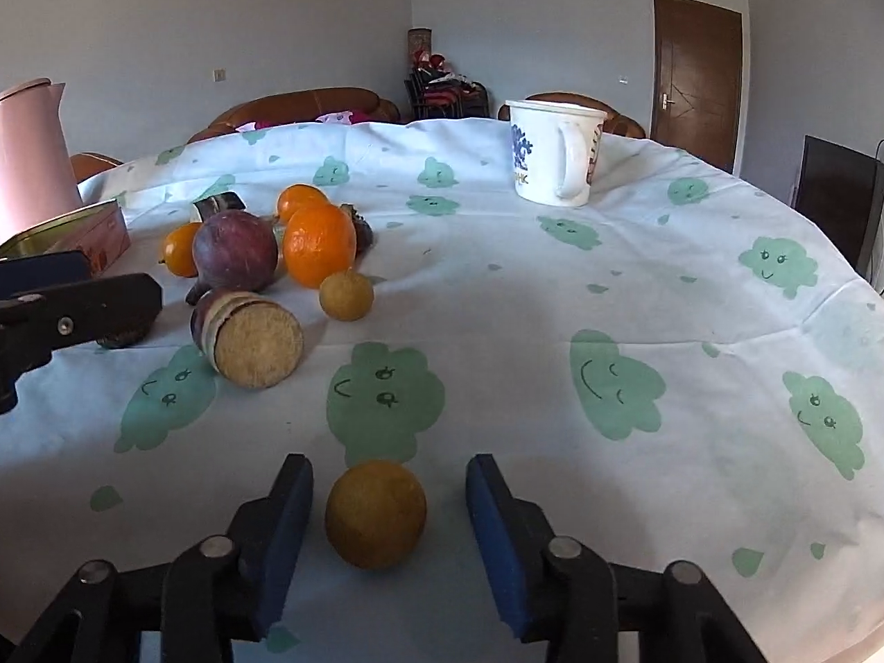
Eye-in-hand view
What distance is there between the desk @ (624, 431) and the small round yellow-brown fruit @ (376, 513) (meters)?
0.099
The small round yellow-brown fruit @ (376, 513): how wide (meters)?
0.026
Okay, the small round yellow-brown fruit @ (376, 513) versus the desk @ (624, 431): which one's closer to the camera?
small round yellow-brown fruit
